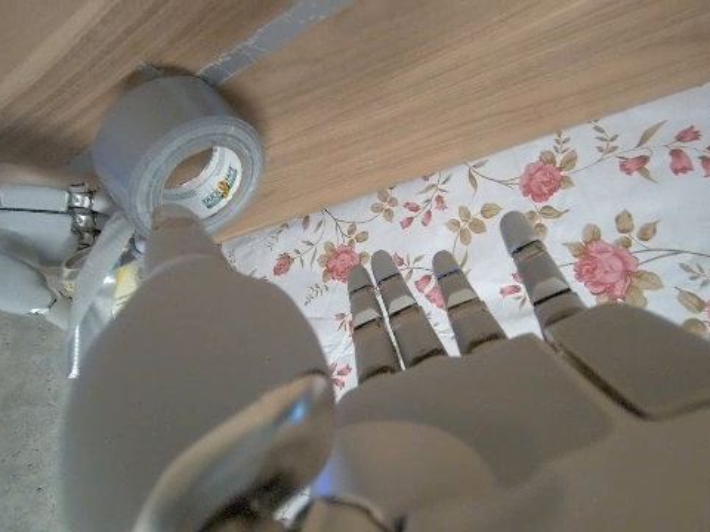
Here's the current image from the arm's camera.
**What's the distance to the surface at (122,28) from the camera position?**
About 24.5 centimetres.

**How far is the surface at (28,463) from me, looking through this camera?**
About 62.4 centimetres.

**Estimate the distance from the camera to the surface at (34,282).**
About 28.3 centimetres.

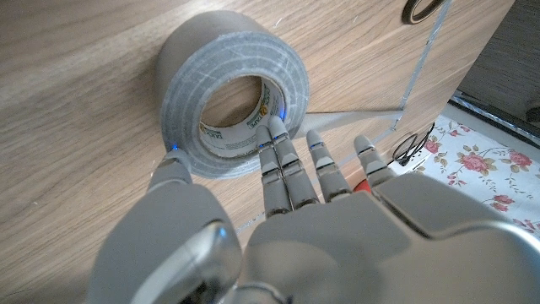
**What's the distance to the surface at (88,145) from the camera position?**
About 15.2 centimetres.

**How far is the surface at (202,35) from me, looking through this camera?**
About 10.6 centimetres.

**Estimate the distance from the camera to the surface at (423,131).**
About 55.4 centimetres.

